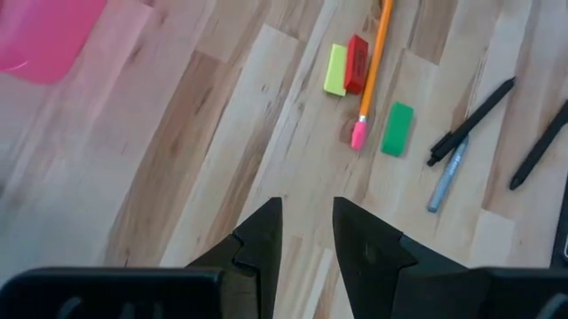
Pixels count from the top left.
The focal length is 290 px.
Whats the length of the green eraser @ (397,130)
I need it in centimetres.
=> 5.1 centimetres.
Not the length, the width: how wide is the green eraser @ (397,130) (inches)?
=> 1.0 inches.
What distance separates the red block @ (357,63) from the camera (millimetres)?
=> 260 millimetres.
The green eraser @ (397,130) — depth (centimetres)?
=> 27.0 centimetres.
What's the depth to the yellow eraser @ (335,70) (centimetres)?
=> 26.6 centimetres.
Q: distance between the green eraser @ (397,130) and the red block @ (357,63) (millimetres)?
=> 73 millimetres.
